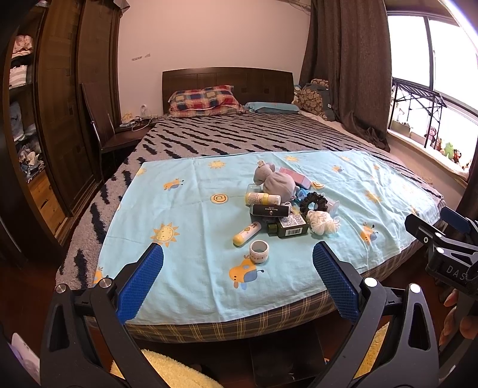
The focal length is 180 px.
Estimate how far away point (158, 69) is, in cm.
150.5
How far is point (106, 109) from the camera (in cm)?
128.3
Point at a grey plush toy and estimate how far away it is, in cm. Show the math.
Location: (277, 184)
Edge pixels: (256, 169), (293, 195)
Apparent size = sqrt((293 - 256)^2 + (195 - 169)^2) = 45 px
Physical size: about 11.2 cm
Distance from the camera = focal length * physical size / apparent size = 180 * 11.2 / 45 = 44.8 cm
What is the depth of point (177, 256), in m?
0.305
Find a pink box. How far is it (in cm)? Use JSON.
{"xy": [301, 179], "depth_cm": 44.4}
